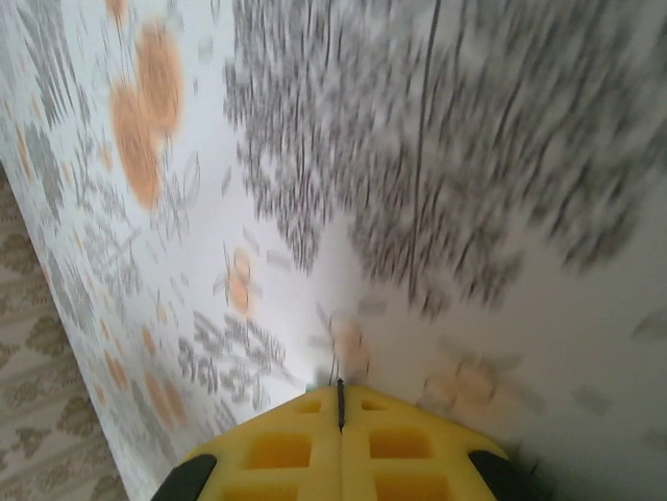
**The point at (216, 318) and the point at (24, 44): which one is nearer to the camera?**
The point at (216, 318)

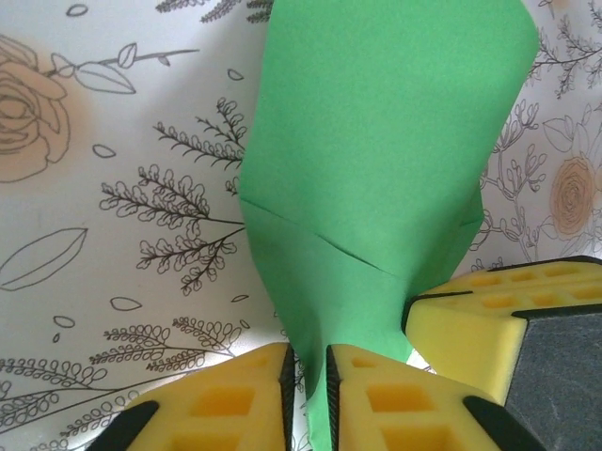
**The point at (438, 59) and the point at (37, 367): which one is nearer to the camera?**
The point at (37, 367)

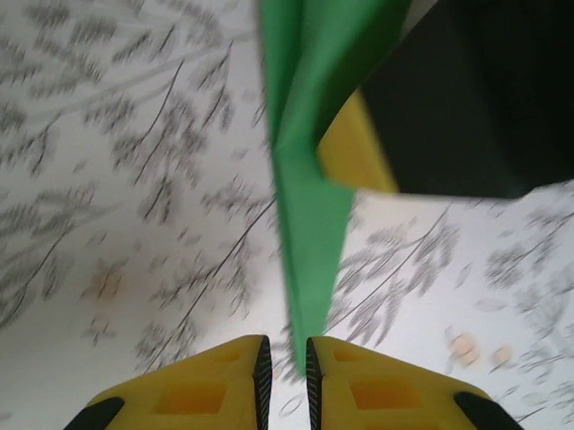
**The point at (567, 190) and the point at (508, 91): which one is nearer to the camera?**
The point at (508, 91)

